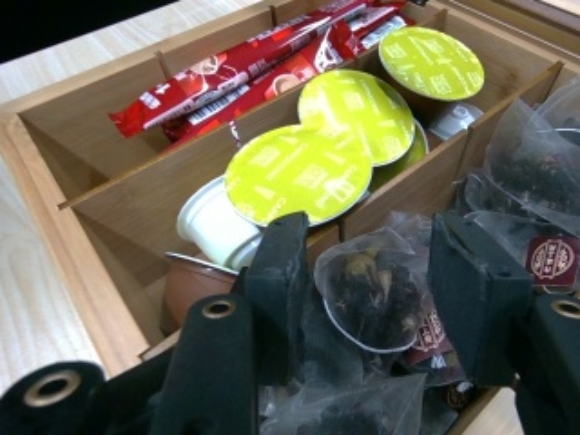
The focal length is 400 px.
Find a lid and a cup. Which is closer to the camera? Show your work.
Lid: pixel (301, 167), depth ≈ 13.9 cm
Cup: pixel (211, 223), depth ≈ 16.0 cm
Comparison: 13.9 < 16.0
Closer: lid
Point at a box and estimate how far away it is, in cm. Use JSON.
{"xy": [107, 187], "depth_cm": 14.4}
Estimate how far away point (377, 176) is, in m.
0.167
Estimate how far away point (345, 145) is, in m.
0.146
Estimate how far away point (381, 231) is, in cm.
14.9
